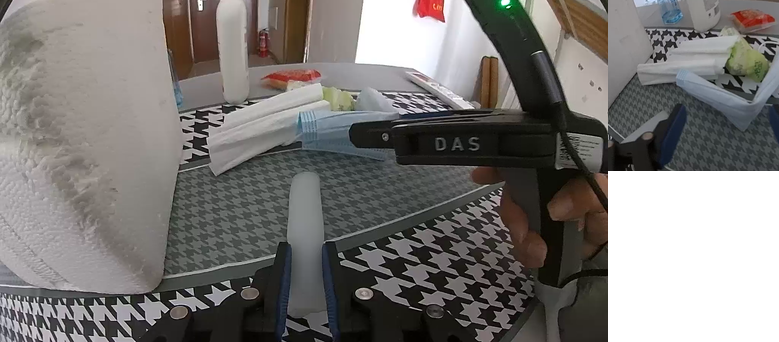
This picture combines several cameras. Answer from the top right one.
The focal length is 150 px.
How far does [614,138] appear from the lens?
180mm

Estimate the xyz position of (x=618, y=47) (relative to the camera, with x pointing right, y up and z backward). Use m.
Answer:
(-0.118, 0.053, -0.201)

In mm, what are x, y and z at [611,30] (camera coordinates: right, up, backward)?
(-123, 72, -182)

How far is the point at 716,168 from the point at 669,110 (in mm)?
90

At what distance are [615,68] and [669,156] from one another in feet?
0.589

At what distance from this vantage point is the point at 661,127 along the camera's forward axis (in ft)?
0.297

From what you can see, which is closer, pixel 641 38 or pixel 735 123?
pixel 735 123

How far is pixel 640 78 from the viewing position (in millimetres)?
211

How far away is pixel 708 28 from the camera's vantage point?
26.4cm

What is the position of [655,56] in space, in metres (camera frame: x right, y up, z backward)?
(-0.072, 0.052, -0.265)

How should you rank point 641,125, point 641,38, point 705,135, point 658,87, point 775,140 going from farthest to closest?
point 641,38 > point 658,87 > point 641,125 > point 705,135 > point 775,140

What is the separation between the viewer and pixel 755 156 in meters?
0.123

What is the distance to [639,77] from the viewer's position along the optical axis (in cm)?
20.9

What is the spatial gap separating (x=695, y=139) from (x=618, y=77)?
6.06 inches

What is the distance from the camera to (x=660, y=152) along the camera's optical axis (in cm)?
7.3

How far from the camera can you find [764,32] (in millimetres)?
223

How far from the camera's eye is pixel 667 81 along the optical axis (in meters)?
0.199

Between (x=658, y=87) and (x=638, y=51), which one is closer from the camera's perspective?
(x=658, y=87)

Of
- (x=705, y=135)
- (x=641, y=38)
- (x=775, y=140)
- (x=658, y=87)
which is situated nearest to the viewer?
(x=775, y=140)

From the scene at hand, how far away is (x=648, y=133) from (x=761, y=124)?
0.112m

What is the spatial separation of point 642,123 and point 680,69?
0.293 ft

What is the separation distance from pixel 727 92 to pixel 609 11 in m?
0.189

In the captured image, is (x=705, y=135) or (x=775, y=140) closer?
(x=775, y=140)
